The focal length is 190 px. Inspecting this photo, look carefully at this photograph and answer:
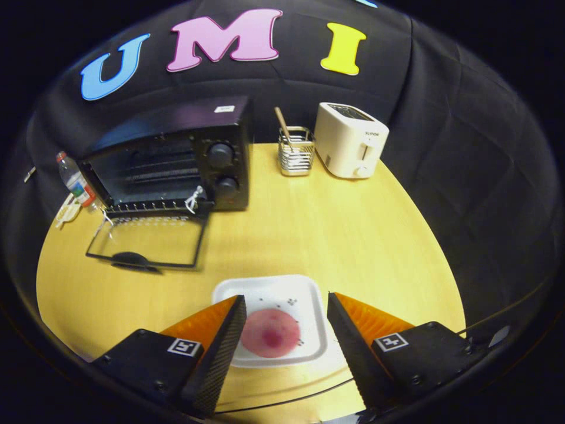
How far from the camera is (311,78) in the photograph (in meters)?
0.464

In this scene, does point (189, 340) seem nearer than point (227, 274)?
Yes

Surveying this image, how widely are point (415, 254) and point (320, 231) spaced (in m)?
0.220

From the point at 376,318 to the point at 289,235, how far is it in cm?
25.9

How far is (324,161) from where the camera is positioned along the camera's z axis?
1.547 ft

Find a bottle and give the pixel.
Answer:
(73,179)

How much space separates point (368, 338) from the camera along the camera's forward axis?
0.067m

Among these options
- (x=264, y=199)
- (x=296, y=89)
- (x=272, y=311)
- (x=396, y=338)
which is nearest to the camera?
(x=396, y=338)

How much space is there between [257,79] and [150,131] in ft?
1.414

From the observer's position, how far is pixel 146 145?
0.690 feet

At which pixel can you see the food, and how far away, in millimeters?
(270, 333), 208 millimeters

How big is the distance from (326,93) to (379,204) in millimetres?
470

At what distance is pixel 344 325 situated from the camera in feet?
0.292

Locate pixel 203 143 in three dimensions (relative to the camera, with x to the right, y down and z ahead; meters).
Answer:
(-0.110, -0.110, 0.232)

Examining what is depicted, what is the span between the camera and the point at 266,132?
62.4cm

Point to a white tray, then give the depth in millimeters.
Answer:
(310,294), 262 millimeters

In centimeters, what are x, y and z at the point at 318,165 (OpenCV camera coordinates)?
(9.4, -14.3, 48.6)

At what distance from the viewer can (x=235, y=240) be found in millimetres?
321

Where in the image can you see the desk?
(316,235)

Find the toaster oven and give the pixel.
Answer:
[172, 158]

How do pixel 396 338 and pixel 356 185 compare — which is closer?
pixel 396 338

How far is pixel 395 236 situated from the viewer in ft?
1.147

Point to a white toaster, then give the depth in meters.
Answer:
(349,140), 0.370 meters
